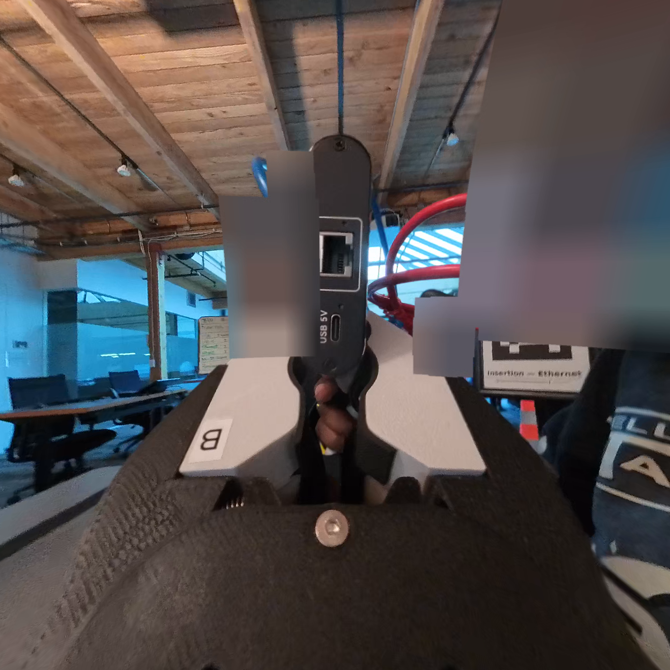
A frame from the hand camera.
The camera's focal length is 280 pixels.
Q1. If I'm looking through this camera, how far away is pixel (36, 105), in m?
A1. 2.579 m

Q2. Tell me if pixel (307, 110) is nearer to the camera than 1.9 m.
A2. No

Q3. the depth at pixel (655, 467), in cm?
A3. 19.2 cm

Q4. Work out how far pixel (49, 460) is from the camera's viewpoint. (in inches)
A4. 76.7 in

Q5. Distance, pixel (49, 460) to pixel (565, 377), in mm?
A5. 2916 mm

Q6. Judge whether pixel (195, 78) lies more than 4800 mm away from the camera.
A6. No

